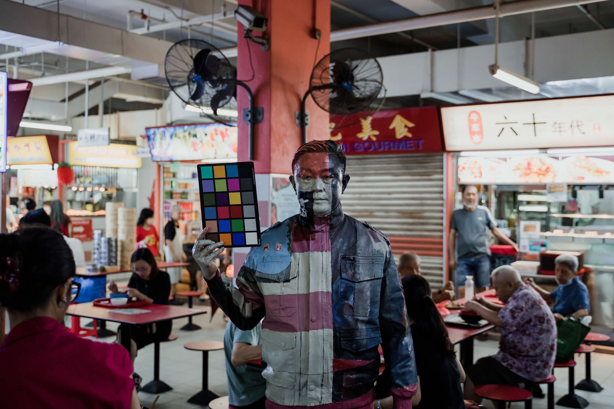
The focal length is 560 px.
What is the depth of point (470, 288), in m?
5.410
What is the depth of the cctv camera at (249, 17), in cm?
471.9
